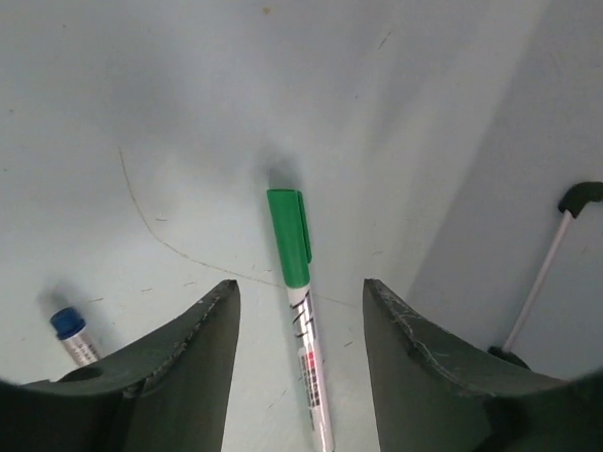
**Question:** What distance is there between the spot at (123, 40) and the spot at (299, 407), in centimeters? Round it. Write numbers in words.
**Answer:** seventeen centimetres

**Question:** What distance is there between the spot at (269, 52) and the spot at (572, 322), in centimeters? Round it. Write numbers in words.
**Answer:** twenty-three centimetres

**Question:** What distance is there between the spot at (329, 205) and the spot at (198, 185), in centimeters? Round it. Write numbers in words.
**Answer:** five centimetres

